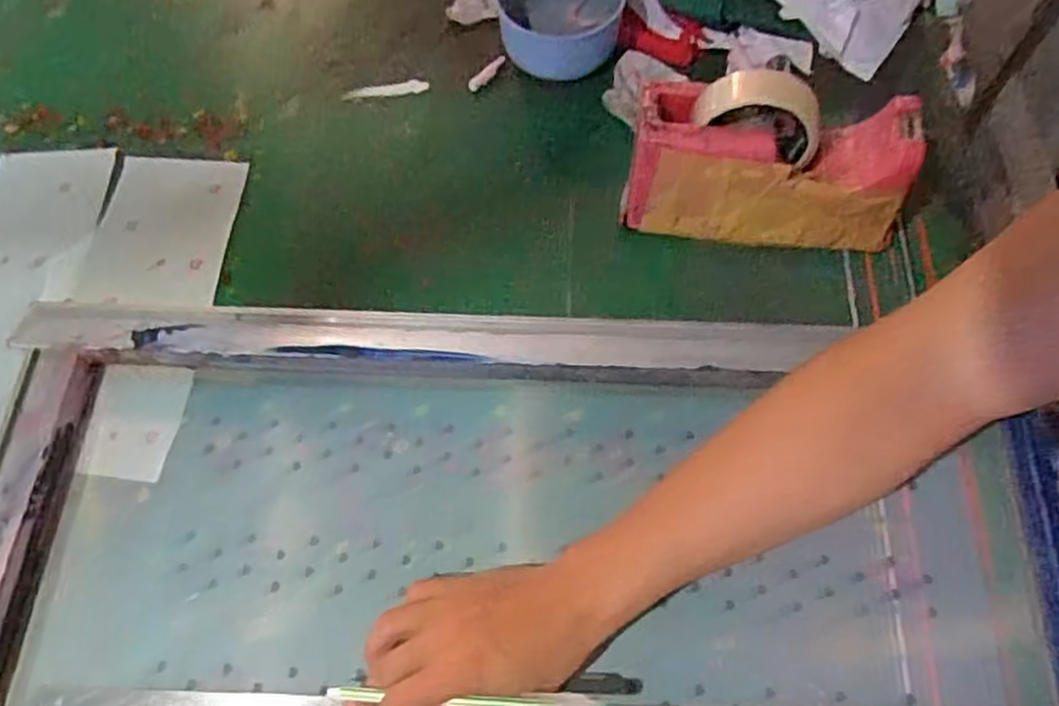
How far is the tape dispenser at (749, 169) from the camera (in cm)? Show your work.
Endpoints: (632, 150), (920, 171)
Physical size ≈ 21.2 cm
Size in pixels = √((920 - 632)² + (171 - 150)²) = 289 px
Focal length ≈ 750 px
Depth = focal length × physical size / size in pixels = 750 × 21.2 / 289 = 55.0 cm
